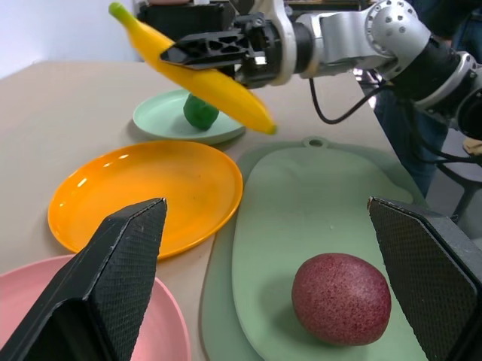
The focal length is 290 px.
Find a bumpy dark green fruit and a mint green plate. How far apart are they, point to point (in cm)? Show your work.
Bumpy dark green fruit: at (201, 110), depth ≈ 41.8 cm
Mint green plate: at (162, 121), depth ≈ 47.1 cm
Difference across the image ≈ 7.1 cm
Depth difference = 47.1 - 41.8 = 5.3 cm
Total distance = √(difference across the image² + depth difference²) = √(7.1² + 5.3²) = 8.9 cm
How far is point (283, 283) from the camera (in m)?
0.230
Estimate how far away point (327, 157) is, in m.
0.374
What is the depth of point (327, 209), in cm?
29.8
